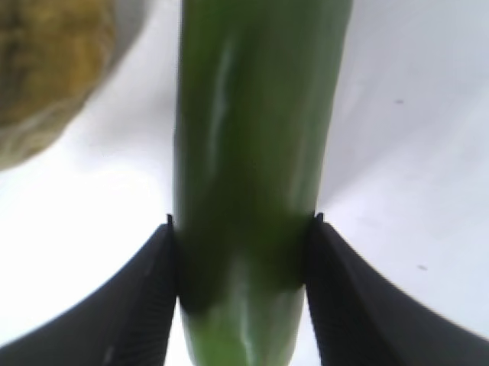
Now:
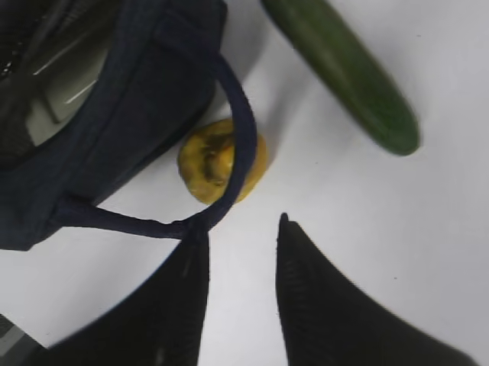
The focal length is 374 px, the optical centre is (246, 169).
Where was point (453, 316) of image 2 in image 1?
out of view
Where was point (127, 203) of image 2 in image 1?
out of view
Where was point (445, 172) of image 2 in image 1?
out of view
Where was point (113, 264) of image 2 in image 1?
out of view
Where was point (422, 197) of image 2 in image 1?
out of view
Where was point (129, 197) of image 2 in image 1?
out of view
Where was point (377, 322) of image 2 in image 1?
on the gripper
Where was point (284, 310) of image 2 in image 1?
on the gripper
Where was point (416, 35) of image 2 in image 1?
out of view
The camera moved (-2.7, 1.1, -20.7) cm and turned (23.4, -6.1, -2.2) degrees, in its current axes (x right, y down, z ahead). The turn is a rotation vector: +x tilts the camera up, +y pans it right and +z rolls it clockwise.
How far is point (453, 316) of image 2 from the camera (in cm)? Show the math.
In image 1: out of view, so can't triangulate
Estimated depth ≈ 32.4 cm
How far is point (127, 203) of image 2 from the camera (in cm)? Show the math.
In image 1: out of view, so can't triangulate
Estimated depth ≈ 35.5 cm
